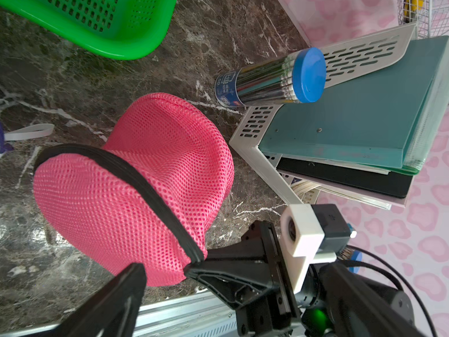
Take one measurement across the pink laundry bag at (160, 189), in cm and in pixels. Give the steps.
Physical size: about 15.8 cm
Edge pixels: (67, 240), (230, 152)
Size in pixels = sqrt((230 - 67)^2 + (240 - 152)^2) = 185 px
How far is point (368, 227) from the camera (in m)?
0.748
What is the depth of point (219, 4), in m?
0.381
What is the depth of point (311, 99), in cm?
27.5
